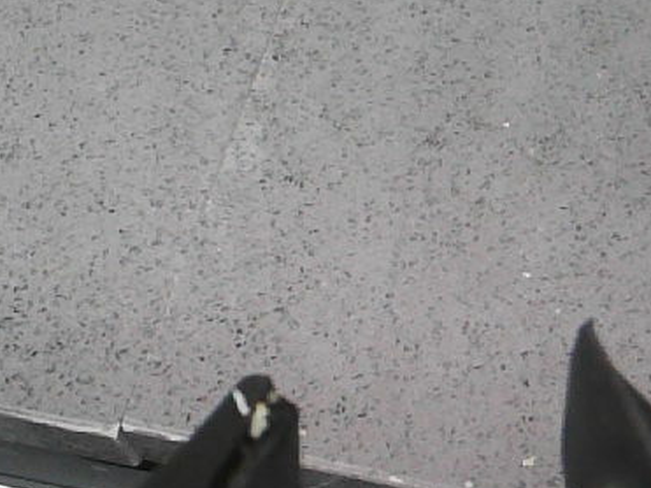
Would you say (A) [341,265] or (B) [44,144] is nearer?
(A) [341,265]

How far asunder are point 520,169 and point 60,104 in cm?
19.7

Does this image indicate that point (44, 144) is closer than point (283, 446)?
No

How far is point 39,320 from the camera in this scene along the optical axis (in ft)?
1.085

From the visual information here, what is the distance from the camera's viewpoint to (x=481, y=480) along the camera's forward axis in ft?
0.969

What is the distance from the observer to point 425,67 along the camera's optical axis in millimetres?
385

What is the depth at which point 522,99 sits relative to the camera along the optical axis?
0.376 meters

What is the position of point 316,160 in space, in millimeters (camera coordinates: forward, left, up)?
(361, 4, 35)

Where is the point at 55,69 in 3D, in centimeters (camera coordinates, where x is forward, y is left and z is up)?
(38.8, 11.7, 7.7)

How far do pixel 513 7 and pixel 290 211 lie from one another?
15.4 centimetres

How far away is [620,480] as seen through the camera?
0.284 feet

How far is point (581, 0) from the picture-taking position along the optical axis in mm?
406

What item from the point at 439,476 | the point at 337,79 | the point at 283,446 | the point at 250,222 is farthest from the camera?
the point at 337,79

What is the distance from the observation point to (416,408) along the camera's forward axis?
1.013 feet

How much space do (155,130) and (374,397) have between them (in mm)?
148

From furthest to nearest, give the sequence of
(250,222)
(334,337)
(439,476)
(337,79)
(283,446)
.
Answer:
1. (337,79)
2. (250,222)
3. (334,337)
4. (439,476)
5. (283,446)

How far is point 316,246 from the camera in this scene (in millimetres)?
342

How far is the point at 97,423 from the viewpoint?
1.017ft

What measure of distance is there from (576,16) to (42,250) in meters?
0.259

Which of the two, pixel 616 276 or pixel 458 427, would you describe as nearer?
pixel 458 427

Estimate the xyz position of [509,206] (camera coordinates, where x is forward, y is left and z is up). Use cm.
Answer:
(34.9, -7.5, 1.5)

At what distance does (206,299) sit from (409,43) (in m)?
0.153

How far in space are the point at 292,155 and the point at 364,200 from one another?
0.037 m
